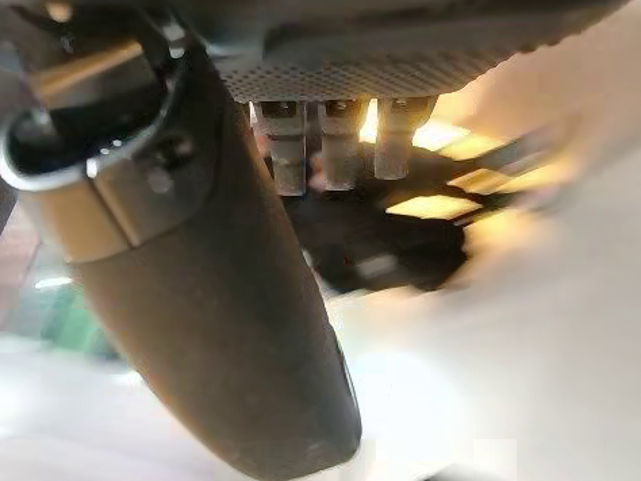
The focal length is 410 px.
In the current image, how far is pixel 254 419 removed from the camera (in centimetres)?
8.4

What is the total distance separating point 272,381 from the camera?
0.259 feet

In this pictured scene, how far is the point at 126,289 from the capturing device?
0.060 metres

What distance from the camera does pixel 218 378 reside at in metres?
0.074

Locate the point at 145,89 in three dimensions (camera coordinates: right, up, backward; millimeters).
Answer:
(-21, 18, -49)

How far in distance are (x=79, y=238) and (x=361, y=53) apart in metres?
0.050

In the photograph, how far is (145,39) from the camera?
0.159 feet

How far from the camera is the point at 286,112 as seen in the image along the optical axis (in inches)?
4.67

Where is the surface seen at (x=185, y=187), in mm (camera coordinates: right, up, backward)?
(-18, 7, -53)

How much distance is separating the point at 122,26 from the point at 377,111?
0.309 feet

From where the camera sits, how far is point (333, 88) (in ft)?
0.262

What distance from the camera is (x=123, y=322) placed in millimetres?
65

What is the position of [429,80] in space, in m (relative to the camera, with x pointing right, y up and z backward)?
(0.019, 0.029, -0.077)

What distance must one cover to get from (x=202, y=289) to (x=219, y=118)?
0.025 meters

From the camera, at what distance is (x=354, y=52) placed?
6.4cm

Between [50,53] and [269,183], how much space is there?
0.034 metres

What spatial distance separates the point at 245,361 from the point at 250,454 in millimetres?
34

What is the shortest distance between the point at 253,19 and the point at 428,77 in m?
0.035
